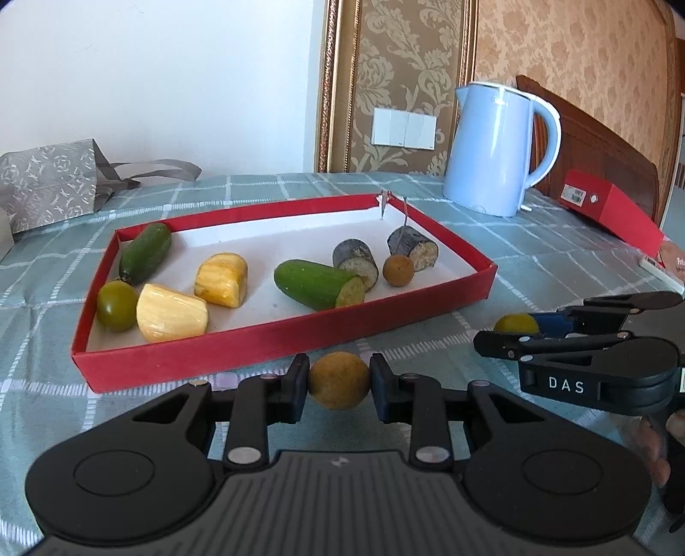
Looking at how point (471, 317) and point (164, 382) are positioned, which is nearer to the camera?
point (164, 382)

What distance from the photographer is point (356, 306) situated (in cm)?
19.0

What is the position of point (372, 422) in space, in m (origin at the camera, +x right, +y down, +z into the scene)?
(0.018, 0.074, 0.161)

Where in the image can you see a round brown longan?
(339, 380)

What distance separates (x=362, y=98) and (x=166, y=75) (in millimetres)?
457

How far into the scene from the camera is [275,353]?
18.6cm

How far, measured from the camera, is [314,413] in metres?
0.163

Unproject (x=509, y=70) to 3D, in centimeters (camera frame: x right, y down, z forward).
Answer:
(53.5, -67.3, 73.0)

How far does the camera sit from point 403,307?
21.2 centimetres

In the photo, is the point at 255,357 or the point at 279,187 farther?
the point at 279,187

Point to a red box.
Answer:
[612,205]

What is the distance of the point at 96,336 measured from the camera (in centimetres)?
16.7

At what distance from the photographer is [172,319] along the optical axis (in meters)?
0.181

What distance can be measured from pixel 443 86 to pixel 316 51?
0.330 m

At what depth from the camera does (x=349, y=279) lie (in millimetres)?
212

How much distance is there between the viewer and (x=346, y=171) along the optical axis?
707mm

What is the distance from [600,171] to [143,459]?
1.520 meters

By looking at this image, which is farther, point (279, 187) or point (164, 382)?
point (279, 187)

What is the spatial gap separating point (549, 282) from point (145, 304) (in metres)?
0.392
